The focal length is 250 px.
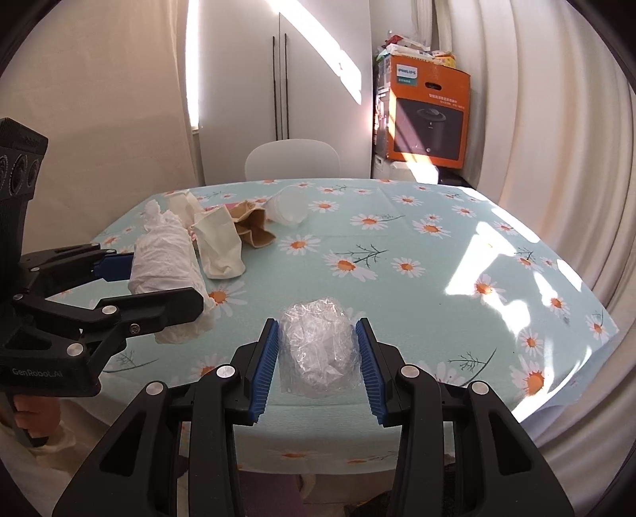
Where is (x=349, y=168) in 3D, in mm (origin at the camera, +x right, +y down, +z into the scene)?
(214, -550, 1306)

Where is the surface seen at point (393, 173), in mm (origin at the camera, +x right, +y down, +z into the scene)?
(378, -427, 1038)

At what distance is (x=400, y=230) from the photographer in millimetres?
360

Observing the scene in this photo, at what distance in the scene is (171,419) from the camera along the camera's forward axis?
0.060 m

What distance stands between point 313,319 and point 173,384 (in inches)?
5.31

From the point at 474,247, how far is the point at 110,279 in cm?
43.7

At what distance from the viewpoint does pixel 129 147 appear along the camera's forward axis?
0.478 metres

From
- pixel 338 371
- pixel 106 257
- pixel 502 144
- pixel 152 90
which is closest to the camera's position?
pixel 338 371

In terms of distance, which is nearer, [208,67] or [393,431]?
[393,431]

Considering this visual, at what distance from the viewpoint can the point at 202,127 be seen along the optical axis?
1136 millimetres

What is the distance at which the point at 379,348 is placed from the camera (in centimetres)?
9.1

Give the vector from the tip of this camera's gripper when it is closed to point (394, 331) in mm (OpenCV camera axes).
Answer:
(70, 21, 71)

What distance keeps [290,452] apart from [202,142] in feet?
4.879

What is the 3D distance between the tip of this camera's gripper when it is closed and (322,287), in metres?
0.126

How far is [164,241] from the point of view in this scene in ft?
0.392

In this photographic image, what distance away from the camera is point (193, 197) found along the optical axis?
1.038 ft

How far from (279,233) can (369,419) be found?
28.1cm

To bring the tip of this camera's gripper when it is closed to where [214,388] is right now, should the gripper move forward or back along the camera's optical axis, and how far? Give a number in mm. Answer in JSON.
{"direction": "back", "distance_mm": 62}

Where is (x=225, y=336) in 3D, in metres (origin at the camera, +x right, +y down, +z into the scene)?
(-0.076, 0.062, 0.199)

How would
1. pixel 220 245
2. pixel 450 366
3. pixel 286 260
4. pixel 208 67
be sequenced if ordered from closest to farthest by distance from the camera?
pixel 450 366 → pixel 220 245 → pixel 286 260 → pixel 208 67

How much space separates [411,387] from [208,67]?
1.556 metres

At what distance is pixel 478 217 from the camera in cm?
41.9

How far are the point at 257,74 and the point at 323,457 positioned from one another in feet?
4.790

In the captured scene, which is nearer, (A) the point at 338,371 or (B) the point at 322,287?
(A) the point at 338,371

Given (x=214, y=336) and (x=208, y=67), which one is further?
(x=208, y=67)

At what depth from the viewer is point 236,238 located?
0.878 feet

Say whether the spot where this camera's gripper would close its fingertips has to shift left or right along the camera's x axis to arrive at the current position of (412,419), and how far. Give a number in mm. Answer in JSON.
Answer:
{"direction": "right", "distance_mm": 27}
